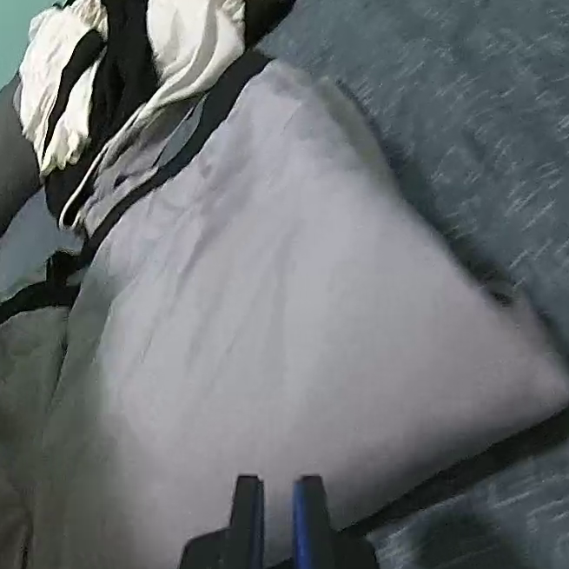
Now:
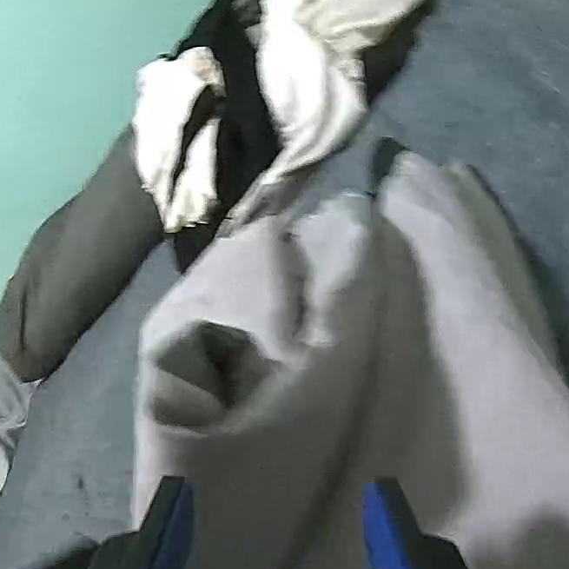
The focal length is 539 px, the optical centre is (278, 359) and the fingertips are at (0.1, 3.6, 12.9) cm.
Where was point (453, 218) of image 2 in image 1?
[310, 103]
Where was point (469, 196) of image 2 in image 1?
[331, 95]
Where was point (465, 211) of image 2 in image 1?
[323, 101]
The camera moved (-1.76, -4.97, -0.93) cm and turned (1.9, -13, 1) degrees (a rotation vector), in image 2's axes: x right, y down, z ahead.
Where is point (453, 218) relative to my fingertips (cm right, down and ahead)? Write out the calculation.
Same point in image 1: (310, 103)
Lens distortion: too large to triangulate
Estimated depth ≈ 24.2 cm
Right of the camera ≈ 8.4 cm
Down from the camera ≈ -6.8 cm
From the fingertips = (right, down, depth) − fingertips = (8.4, -6.8, 24.2) − (0.1, 3.6, 12.9) = (8.3, -10.4, 11.3) cm
Between the fingers? no
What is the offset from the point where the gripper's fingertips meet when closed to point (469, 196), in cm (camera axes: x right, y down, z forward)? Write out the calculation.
Same point in image 1: (331, 95)
Lens distortion: too large to triangulate
Estimated depth ≈ 28.3 cm
Right of the camera ≈ 10.9 cm
Down from the camera ≈ -9.3 cm
From the fingertips = (right, down, depth) − fingertips = (10.9, -9.3, 28.3) − (0.1, 3.6, 12.9) = (10.8, -12.9, 15.4) cm
Between the fingers? no
